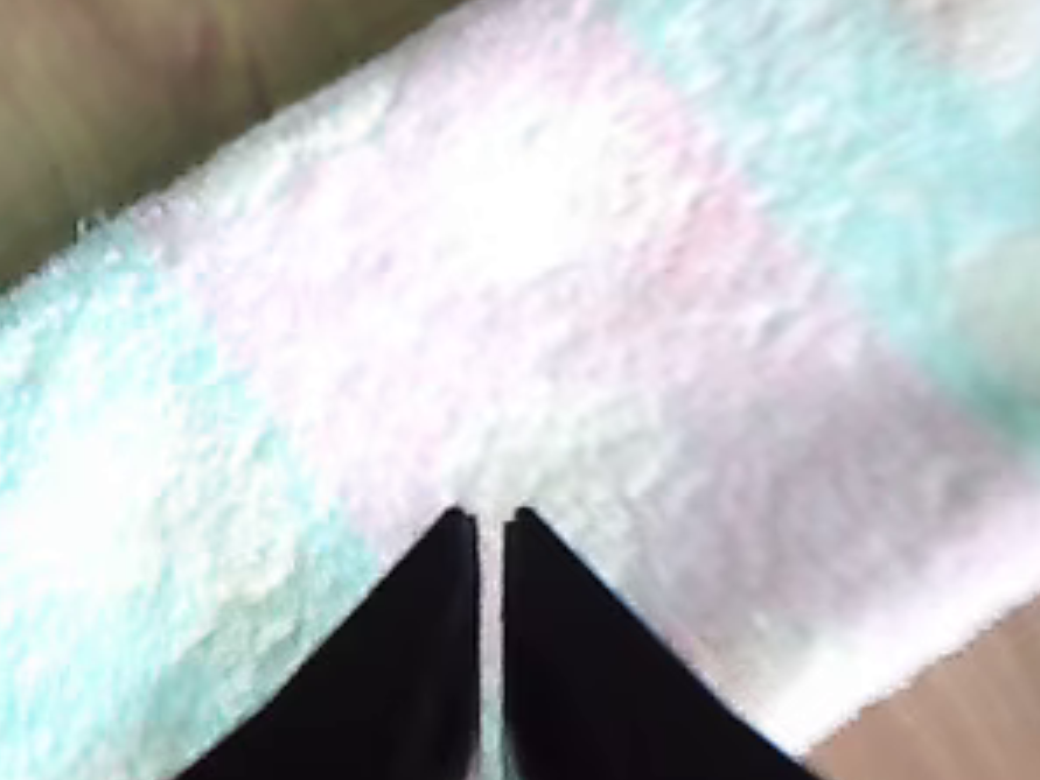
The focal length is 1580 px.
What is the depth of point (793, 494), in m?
0.231
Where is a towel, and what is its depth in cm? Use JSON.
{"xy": [618, 253], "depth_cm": 23.2}
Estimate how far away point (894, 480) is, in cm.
23.2
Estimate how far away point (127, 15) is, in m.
0.265
